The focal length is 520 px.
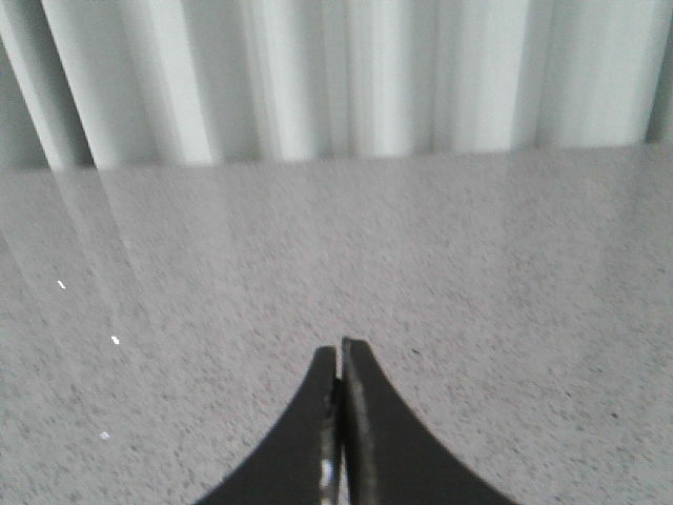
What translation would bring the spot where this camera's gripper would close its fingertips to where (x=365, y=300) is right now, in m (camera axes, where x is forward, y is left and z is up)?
(0.311, -0.024, -0.018)

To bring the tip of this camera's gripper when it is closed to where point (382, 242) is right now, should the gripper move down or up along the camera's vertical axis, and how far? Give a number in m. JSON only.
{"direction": "up", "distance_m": 0.030}

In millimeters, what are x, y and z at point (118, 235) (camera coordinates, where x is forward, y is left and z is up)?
(549, 226, 6)

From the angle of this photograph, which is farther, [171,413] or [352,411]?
[171,413]

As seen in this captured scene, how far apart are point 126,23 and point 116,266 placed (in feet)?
1.07

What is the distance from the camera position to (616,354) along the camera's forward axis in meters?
0.36

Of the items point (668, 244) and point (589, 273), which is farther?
point (668, 244)

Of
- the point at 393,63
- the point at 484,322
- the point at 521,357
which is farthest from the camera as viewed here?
the point at 393,63

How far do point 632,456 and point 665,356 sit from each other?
0.313ft

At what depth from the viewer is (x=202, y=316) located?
0.42 m

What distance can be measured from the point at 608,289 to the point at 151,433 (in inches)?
14.05

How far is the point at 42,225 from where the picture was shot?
0.58 metres

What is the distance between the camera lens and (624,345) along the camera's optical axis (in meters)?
0.37

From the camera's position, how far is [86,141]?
2.389 ft

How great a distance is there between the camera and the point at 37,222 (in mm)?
584

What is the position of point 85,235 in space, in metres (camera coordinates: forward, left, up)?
(0.553, 0.262, 0.006)

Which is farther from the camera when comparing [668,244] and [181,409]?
[668,244]

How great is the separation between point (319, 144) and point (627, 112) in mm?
387

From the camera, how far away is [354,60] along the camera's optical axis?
63.7 cm

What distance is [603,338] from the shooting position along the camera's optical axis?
373 mm

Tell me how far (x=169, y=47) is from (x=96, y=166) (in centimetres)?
22.3

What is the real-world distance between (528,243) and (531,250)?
0.042 feet

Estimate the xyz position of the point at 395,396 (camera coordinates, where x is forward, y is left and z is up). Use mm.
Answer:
(89, -11, -27)

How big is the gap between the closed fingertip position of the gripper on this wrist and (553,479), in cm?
22.6

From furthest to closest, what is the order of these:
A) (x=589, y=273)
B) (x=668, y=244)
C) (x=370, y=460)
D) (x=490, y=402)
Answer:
(x=668, y=244)
(x=589, y=273)
(x=490, y=402)
(x=370, y=460)

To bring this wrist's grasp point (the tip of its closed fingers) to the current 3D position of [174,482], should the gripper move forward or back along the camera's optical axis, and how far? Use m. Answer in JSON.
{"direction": "forward", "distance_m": 0.180}

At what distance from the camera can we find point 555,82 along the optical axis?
2.139 ft
